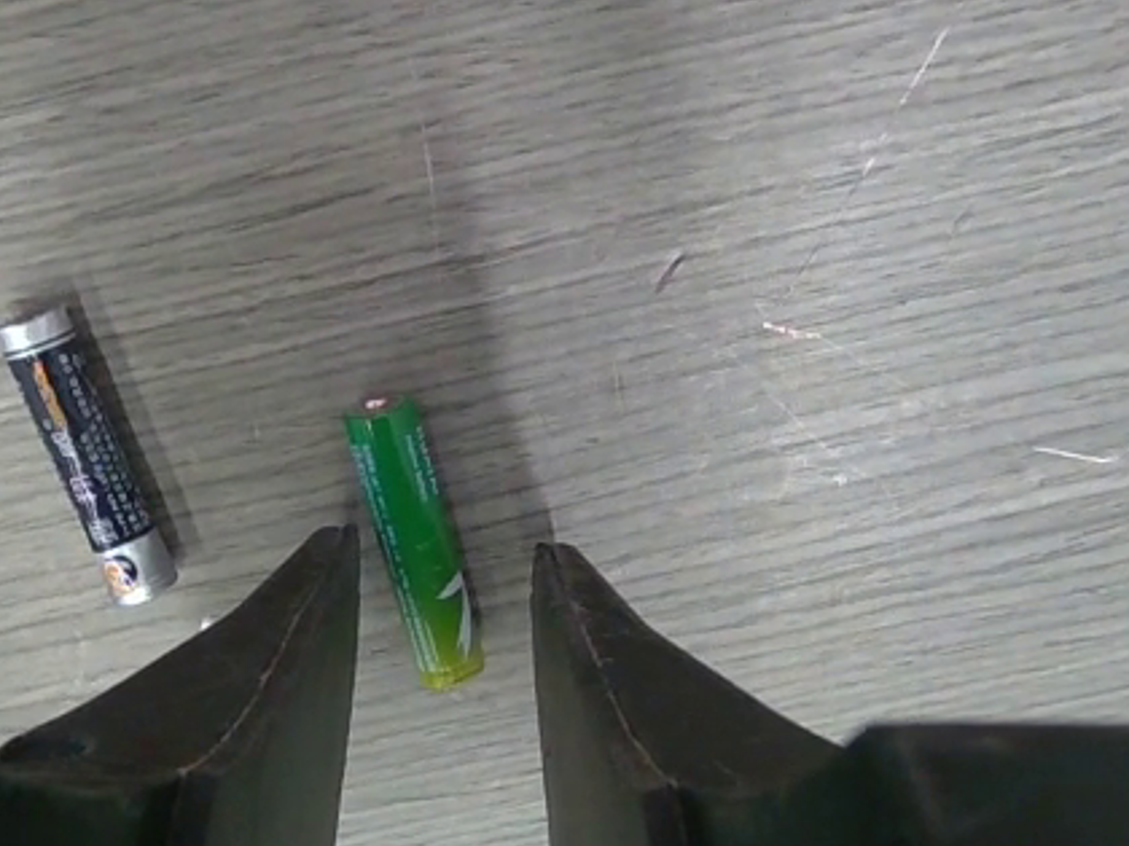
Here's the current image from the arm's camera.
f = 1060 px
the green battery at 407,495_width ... 0.01 m
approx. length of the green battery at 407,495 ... 0.04 m
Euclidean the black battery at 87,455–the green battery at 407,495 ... 0.04 m
